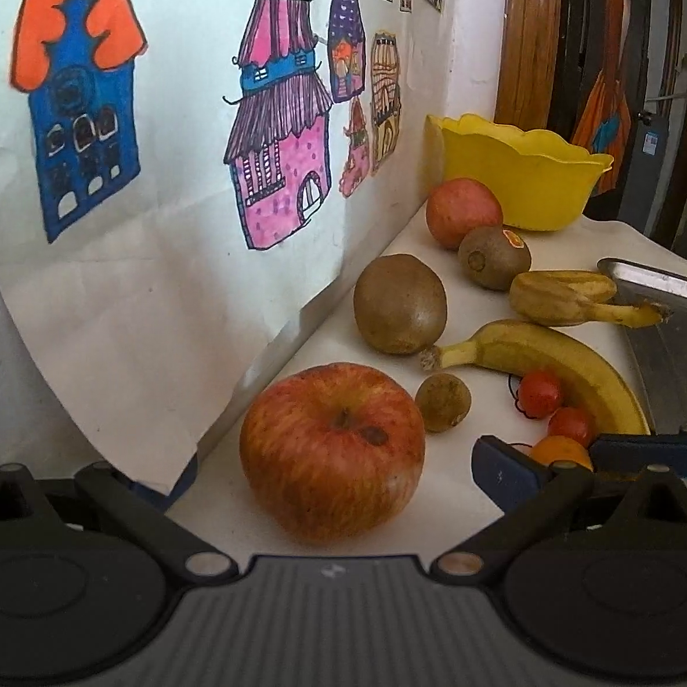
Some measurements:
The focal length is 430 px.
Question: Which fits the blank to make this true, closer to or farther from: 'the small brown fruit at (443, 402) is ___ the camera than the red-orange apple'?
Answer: Farther from.

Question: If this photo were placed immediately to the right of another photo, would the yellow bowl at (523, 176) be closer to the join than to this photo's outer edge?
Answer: No.

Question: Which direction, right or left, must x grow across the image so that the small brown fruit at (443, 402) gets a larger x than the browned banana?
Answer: Left.

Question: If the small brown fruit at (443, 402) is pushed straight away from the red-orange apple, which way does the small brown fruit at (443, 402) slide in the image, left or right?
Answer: Right.

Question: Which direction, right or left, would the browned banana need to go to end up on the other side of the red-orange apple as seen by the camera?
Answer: Left.

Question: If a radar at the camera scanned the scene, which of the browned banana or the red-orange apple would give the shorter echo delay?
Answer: The red-orange apple.

